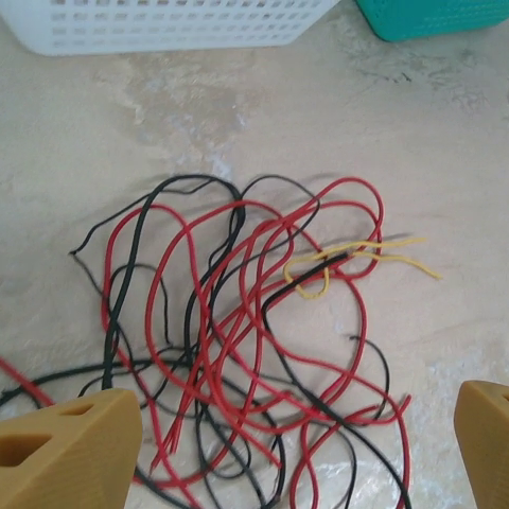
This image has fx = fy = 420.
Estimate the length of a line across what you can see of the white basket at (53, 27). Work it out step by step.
Real size ≈ 18.7 cm
Edges: (11, 27), (306, 27)
Apparent size = 306 - 11 = 295 px
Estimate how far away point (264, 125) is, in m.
0.30
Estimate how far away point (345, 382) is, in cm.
26.2
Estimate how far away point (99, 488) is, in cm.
7.6
